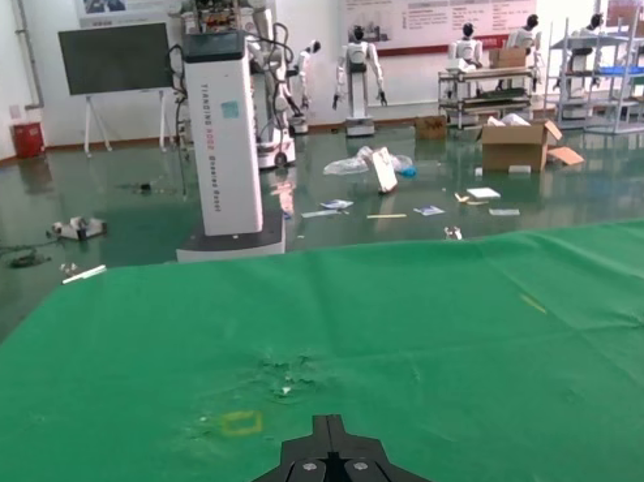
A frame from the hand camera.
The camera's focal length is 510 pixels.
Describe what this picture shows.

A robot workshop seen over a green-covered surface, with a tall white machine, several humanoid robots along the back wall, shelves, a screen on a stand, and boxes and litter on the floor.

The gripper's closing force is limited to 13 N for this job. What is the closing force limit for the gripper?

The closing force limit is 13 N.

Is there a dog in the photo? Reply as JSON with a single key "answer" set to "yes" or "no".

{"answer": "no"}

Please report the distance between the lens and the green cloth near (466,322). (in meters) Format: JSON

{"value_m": 0.59}

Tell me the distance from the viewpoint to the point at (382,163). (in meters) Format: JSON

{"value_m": 4.19}

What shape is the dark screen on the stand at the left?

The screen is rectangular.

